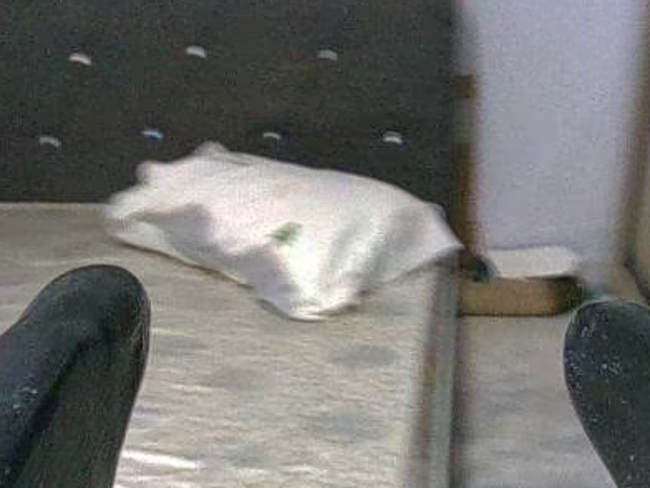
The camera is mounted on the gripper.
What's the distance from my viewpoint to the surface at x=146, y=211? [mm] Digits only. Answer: 1283
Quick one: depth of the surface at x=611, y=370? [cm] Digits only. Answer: 9.1
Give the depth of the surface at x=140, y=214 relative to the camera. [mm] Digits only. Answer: 1291
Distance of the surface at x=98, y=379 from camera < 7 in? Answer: Yes.
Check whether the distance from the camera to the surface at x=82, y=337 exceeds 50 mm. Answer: Yes.
